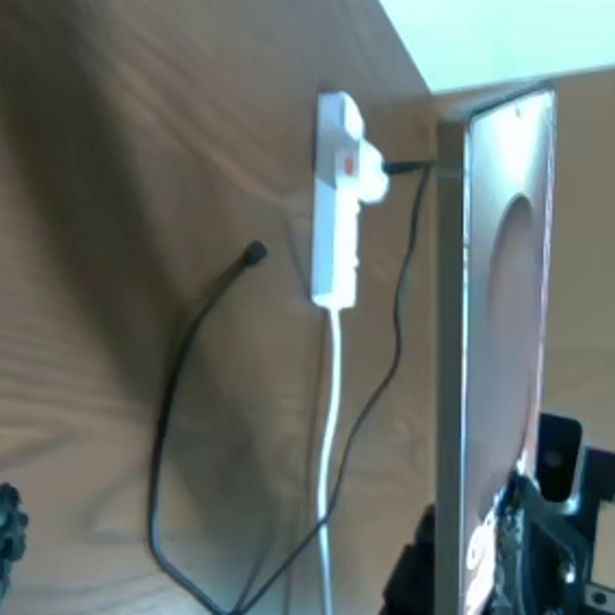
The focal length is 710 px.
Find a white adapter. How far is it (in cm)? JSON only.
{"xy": [347, 163], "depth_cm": 64.2}
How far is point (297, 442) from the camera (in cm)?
60.7
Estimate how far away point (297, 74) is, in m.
0.64
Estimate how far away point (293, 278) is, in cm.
61.5
